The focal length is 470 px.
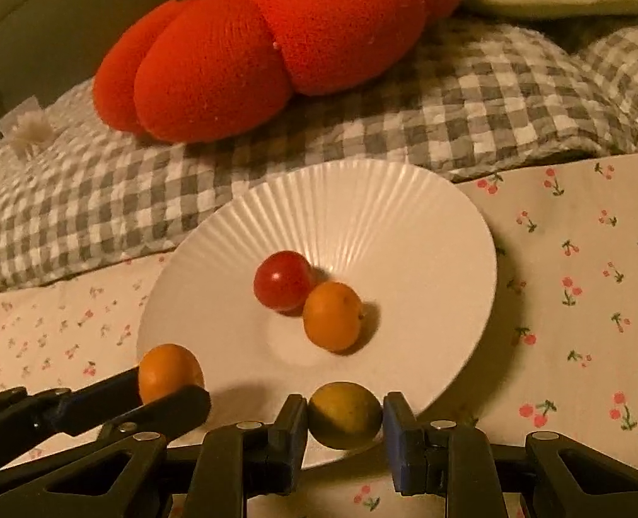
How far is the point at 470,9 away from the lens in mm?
428

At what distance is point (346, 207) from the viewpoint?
0.308 meters

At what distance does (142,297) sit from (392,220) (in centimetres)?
20.4

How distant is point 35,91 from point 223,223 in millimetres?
867

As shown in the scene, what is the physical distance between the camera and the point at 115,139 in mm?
453

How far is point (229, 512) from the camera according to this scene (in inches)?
2.49

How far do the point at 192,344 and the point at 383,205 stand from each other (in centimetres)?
14.6

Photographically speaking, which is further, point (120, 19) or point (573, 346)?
point (120, 19)

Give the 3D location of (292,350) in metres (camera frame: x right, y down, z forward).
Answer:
(-0.016, 0.053, 0.272)

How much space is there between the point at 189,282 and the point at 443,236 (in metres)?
0.164

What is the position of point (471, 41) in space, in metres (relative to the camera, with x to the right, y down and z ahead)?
(0.135, -0.201, 0.381)

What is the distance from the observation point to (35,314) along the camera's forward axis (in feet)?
1.350

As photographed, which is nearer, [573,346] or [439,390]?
[439,390]

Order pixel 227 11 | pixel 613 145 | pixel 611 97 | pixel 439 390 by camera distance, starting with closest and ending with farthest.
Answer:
1. pixel 439 390
2. pixel 613 145
3. pixel 227 11
4. pixel 611 97

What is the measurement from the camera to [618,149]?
0.275 meters

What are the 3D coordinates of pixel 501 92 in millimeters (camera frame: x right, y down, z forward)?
(134, -127, 319)

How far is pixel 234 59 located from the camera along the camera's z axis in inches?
12.06

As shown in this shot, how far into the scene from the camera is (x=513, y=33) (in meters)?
0.388

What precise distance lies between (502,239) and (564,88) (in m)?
0.147

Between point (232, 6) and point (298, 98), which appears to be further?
point (298, 98)

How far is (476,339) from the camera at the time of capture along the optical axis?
7.59 inches

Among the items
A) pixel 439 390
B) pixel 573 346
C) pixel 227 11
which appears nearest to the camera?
pixel 439 390

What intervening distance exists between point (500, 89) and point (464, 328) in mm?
212
